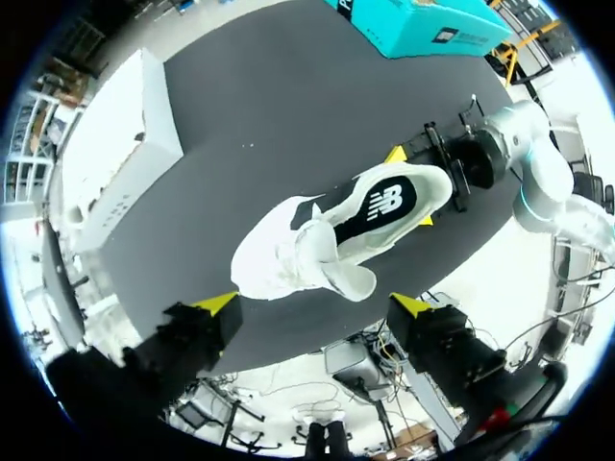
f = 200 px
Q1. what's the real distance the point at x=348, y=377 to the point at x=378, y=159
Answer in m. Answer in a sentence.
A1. The distance from the point at x=348, y=377 to the point at x=378, y=159 is 1.006 meters.

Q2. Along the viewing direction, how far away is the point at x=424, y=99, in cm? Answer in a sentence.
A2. In camera coordinates, the point at x=424, y=99 has a depth of 27.1 centimeters.

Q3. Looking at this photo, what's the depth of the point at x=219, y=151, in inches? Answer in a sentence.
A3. In this image, the depth of the point at x=219, y=151 is roughly 11.1 inches.

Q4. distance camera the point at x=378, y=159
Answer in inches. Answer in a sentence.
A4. The camera is separated from the point at x=378, y=159 by 11.2 inches.

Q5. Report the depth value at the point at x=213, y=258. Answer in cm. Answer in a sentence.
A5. Along the camera's viewing axis, the point at x=213, y=258 is 29.8 centimeters out.

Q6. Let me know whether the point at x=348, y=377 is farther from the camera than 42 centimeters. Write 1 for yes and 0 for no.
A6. 1

